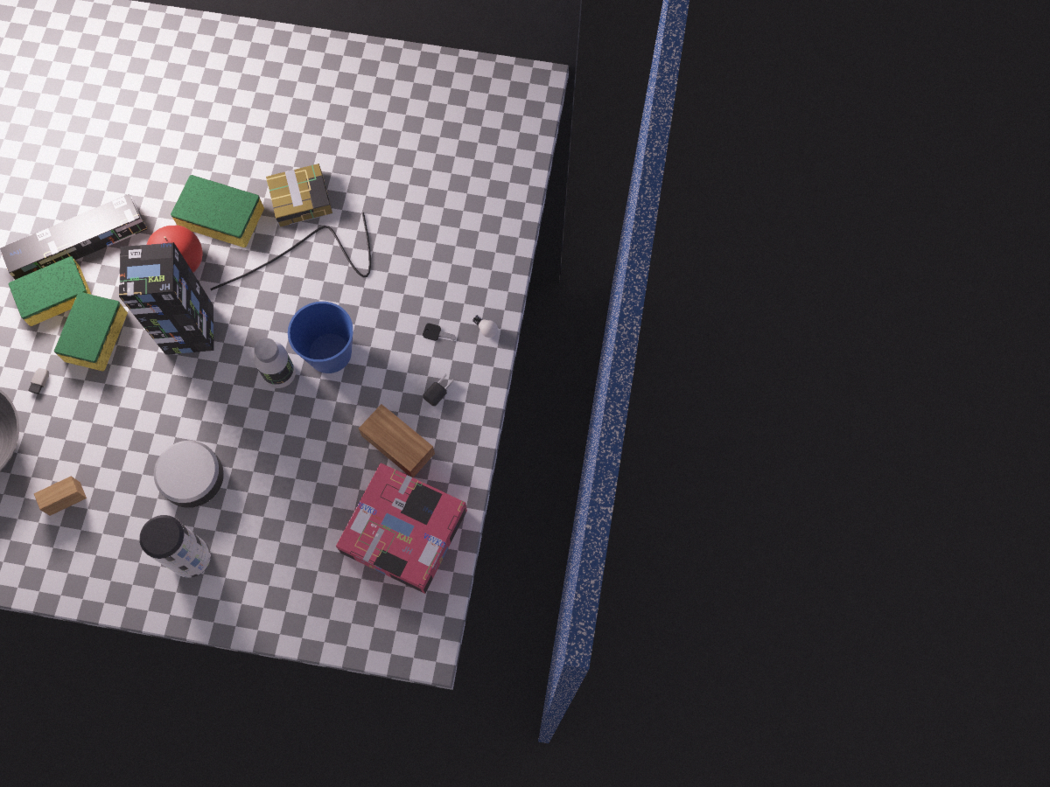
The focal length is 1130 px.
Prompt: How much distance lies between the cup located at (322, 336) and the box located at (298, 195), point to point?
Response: 0.7 ft.

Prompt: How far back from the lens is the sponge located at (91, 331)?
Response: 5.1 ft.

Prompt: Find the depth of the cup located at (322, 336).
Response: 5.2 ft.

